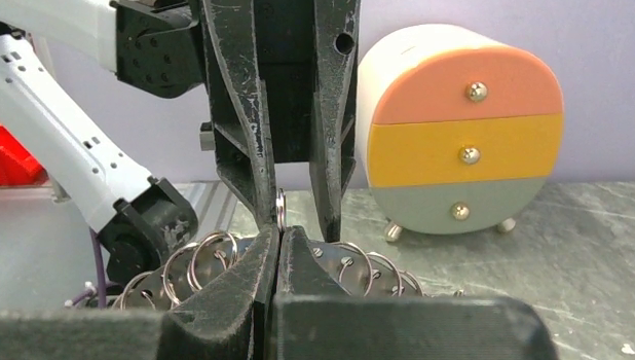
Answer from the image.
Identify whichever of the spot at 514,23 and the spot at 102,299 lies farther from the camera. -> The spot at 514,23
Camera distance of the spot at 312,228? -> About 63.7cm
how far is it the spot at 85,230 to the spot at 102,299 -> About 21.3cm
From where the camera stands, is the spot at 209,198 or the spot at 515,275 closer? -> The spot at 515,275
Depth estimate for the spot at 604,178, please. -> About 75.3cm
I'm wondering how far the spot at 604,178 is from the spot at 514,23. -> About 32.0cm
